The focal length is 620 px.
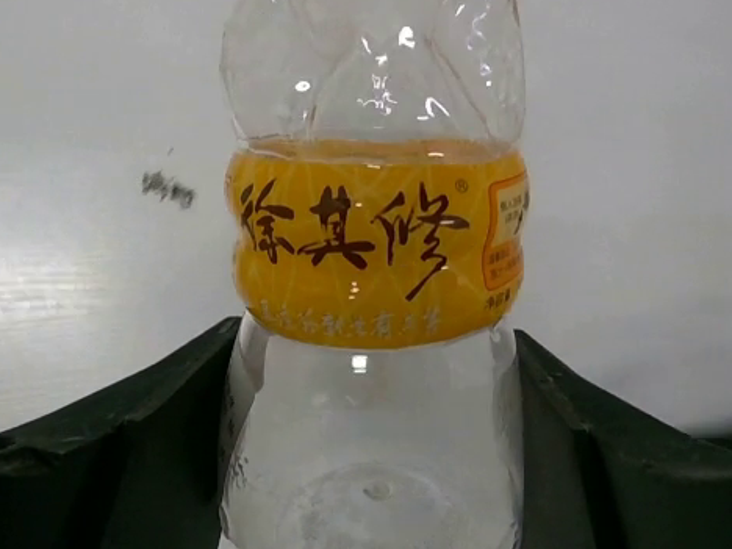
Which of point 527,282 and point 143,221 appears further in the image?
point 527,282

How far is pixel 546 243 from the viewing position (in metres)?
0.435

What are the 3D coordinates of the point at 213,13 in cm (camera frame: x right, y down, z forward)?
(-9.0, -15.4, 36.5)

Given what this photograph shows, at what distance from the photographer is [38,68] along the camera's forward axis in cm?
33.5

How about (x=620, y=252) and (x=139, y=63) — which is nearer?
(x=139, y=63)

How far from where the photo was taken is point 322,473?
0.121 meters

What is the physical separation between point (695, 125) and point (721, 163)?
0.134ft

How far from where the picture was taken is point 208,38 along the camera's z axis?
36.4 centimetres

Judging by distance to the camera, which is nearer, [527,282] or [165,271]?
[165,271]

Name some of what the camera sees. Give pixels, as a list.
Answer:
- clear plastic bottle (373, 93)

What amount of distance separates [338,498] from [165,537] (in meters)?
0.034

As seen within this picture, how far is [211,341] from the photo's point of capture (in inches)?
5.12

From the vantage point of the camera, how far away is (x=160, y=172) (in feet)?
1.161

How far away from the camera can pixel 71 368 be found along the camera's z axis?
33.8 centimetres

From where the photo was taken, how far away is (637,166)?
0.464 metres

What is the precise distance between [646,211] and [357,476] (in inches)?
16.48

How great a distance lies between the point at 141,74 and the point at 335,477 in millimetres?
302

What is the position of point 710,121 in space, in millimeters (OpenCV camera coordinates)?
(286, -127, 490)
